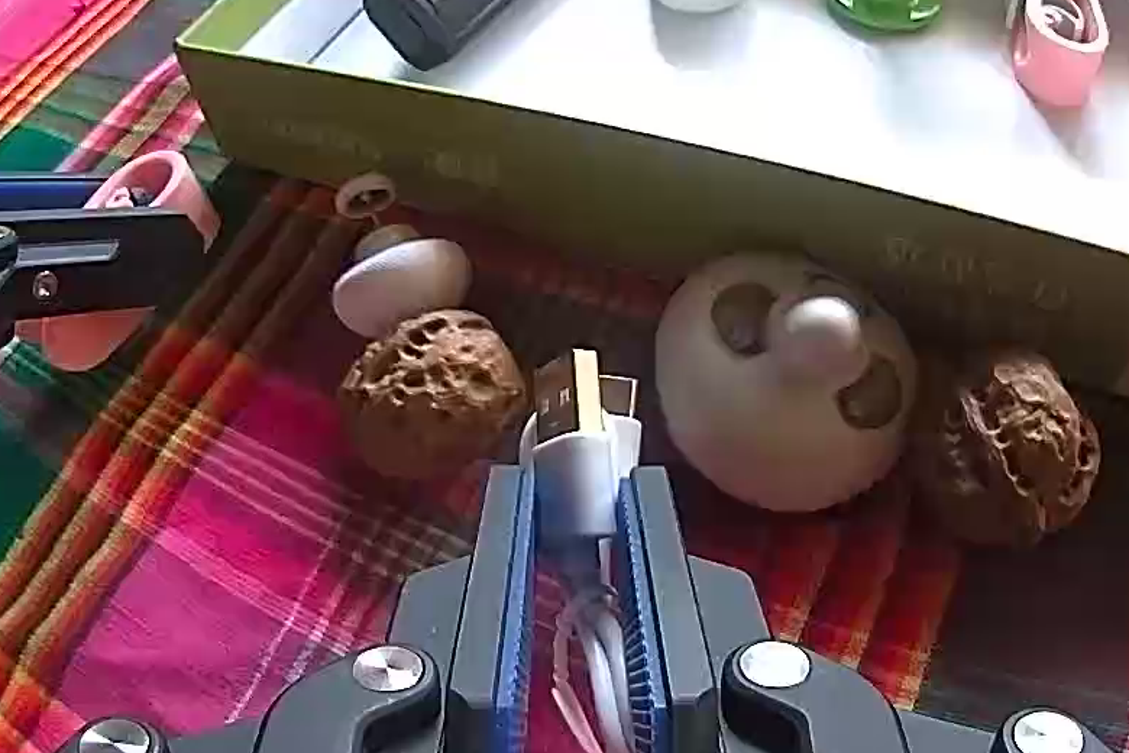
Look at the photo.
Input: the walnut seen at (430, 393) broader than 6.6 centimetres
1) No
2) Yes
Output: 1) No
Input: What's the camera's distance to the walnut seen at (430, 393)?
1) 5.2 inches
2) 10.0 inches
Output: 1) 5.2 inches
